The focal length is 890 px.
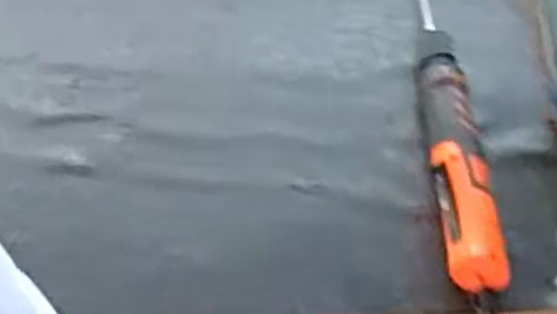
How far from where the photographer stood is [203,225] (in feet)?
2.333

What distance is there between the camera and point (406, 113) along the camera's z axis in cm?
76.2

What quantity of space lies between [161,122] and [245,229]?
13.0 centimetres

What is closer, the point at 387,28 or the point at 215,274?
the point at 215,274

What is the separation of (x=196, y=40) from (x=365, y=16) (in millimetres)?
154

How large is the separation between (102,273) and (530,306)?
32.5 centimetres

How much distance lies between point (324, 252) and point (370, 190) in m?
0.068

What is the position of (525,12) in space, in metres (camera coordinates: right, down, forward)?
(0.226, -0.132, 0.797)

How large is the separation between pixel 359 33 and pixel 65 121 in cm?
26.7

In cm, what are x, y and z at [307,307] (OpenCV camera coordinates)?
(2.2, 11.3, 67.3)

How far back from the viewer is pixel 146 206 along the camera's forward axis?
72.1cm

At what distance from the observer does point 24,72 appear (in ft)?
2.604

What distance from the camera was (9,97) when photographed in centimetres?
77.7

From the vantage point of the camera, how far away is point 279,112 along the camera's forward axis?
2.533 ft

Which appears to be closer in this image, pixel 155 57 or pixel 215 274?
pixel 215 274

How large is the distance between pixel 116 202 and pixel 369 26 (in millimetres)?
272

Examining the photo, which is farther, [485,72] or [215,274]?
[485,72]

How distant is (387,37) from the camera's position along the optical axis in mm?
791

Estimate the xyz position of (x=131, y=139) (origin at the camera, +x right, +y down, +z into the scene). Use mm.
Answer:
(-123, -15, 760)

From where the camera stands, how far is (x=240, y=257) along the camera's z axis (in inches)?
27.26

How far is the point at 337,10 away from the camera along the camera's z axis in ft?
2.650
